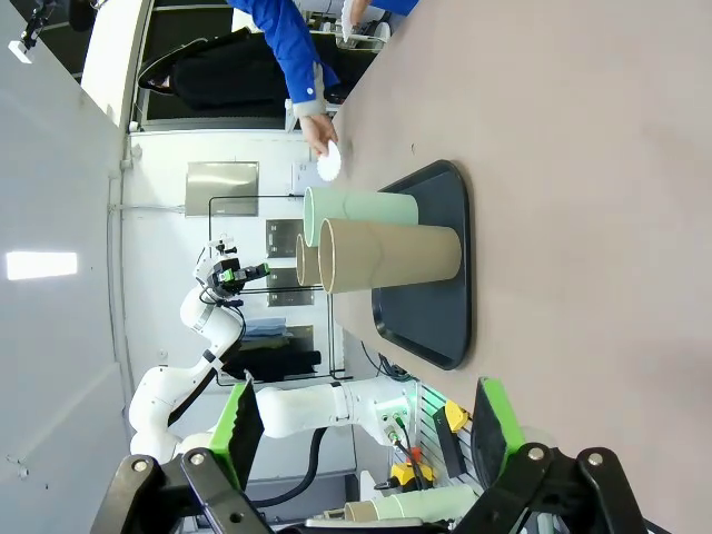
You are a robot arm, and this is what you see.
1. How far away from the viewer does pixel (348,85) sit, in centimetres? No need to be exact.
237
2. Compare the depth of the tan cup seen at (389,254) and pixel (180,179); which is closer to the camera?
tan cup seen at (389,254)
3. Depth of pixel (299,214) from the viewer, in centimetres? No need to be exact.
434
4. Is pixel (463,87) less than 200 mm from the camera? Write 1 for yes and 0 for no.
0
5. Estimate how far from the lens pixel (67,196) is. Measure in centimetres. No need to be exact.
250
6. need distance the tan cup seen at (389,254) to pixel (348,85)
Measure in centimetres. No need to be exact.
229
